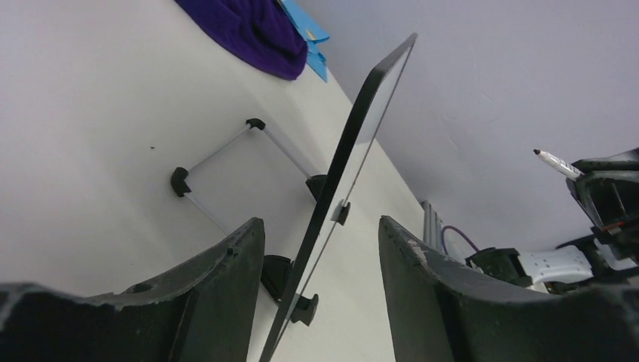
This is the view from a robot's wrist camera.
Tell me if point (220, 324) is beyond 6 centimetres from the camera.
Yes

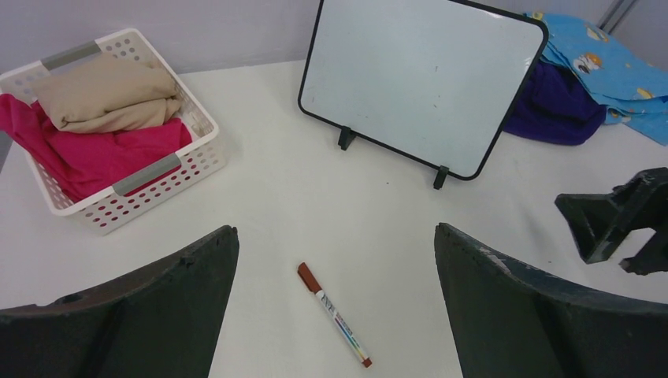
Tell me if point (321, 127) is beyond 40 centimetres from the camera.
Yes

